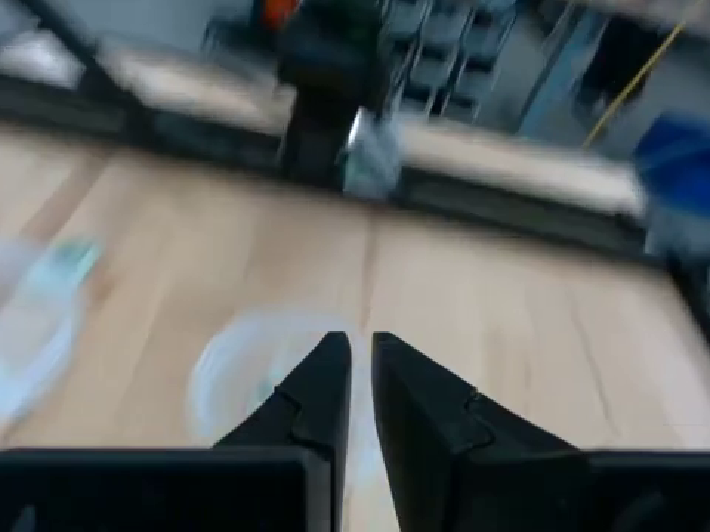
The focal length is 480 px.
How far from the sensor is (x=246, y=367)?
25.5 centimetres

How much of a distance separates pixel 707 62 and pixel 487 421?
464.5 cm

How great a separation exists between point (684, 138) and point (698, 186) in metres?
0.360

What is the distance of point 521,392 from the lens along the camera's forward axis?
344 millimetres

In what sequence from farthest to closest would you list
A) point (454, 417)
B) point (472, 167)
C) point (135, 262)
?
point (472, 167) → point (135, 262) → point (454, 417)

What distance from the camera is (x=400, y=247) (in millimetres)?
414

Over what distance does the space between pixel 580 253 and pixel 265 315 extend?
30.4 cm

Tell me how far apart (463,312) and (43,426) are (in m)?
0.293

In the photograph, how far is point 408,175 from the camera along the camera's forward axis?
1.492 feet

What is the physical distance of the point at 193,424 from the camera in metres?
0.267

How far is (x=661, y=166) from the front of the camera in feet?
7.272

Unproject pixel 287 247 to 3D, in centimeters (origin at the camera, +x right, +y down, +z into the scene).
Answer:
(-5.5, -1.5, 38.1)

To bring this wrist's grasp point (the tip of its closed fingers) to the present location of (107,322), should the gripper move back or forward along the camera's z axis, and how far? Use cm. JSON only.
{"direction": "forward", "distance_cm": 18.5}

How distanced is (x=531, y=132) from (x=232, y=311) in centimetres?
226.1

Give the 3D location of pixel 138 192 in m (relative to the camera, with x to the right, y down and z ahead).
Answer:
(-0.179, -0.061, 0.380)

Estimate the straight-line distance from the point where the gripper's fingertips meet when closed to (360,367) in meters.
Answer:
0.202

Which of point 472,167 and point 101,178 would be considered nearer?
point 101,178

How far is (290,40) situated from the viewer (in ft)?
1.129

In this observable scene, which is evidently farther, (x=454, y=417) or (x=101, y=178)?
(x=101, y=178)

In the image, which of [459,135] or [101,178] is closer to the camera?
[101,178]

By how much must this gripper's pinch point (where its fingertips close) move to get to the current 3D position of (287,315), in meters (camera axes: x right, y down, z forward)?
(-0.049, 0.016, 0.227)

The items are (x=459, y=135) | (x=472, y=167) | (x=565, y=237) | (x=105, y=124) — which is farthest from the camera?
(x=459, y=135)

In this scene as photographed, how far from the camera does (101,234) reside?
13.45 inches

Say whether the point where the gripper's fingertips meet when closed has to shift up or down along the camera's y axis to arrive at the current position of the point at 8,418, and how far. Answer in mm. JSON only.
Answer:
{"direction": "down", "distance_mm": 63}

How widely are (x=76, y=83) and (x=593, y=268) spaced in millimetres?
513

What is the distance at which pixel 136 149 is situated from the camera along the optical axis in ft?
1.341

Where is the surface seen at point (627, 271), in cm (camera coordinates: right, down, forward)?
(25.2, 0.5, 46.9)
